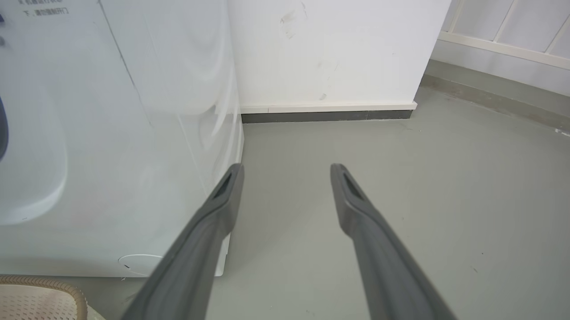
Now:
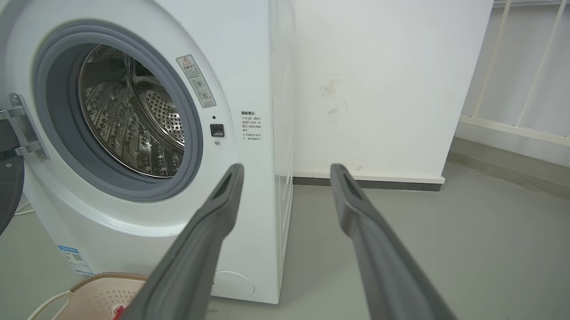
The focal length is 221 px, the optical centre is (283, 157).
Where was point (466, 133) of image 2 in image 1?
[439, 52]
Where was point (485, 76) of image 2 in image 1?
out of view
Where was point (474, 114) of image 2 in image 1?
[450, 29]
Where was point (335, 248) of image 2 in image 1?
[295, 195]
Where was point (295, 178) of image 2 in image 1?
[244, 116]
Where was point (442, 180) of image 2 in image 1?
[414, 106]
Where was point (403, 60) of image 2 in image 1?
out of view
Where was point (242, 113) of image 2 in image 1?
out of view
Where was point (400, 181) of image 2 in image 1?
[368, 110]
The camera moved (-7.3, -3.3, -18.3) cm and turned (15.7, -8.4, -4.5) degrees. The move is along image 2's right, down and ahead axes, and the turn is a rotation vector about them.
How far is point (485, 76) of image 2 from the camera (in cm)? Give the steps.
Same point in image 1: out of view, so can't triangulate
Depth by eye ~ 115.2 cm
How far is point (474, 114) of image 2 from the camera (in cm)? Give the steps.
Same point in image 1: (450, 29)
Lens distortion: small
Without the rotation = (450, 29) rotated by (-15.7, 8.4, 4.5) degrees = (492, 104)
Parallax in x = 492 - 474 = 18 px
Pixels from centre = 492 - 283 = 209 px
Depth = (focal length * move right - pixels from centre * move ahead) / parallax = (221 * (-7.3) - 209 * (-18.3)) / 18 = (-1613.3 - (-3824.7)) / 18 = 2211.4 / 18 = 122.9 cm
